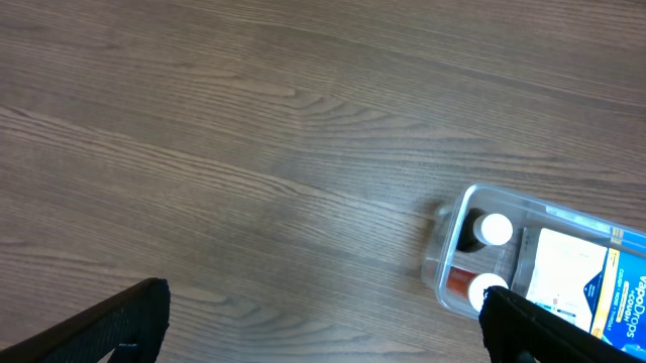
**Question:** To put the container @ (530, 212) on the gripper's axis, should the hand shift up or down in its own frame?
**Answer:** down

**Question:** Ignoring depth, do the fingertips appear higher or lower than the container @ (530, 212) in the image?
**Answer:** lower

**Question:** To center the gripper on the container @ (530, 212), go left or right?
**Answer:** right

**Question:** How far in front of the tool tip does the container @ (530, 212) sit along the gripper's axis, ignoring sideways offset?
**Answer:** 25.1 centimetres

